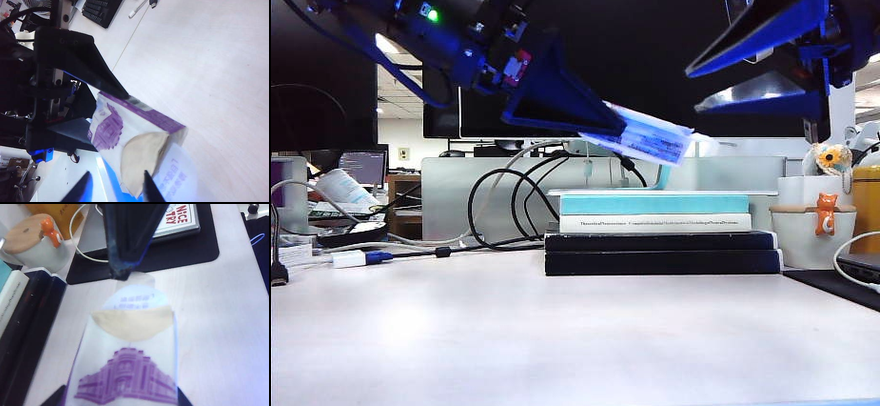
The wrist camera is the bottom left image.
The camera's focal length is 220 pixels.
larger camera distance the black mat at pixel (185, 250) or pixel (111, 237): The black mat at pixel (185, 250)
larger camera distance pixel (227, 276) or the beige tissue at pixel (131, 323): Pixel (227, 276)
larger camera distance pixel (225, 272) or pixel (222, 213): Pixel (222, 213)
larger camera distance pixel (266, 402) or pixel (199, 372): Pixel (199, 372)
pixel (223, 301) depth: 28.3 centimeters
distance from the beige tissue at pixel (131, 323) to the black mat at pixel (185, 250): 27.5 centimeters
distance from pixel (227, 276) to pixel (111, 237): 24.9 centimeters
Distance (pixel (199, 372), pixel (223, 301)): 9.9 centimeters
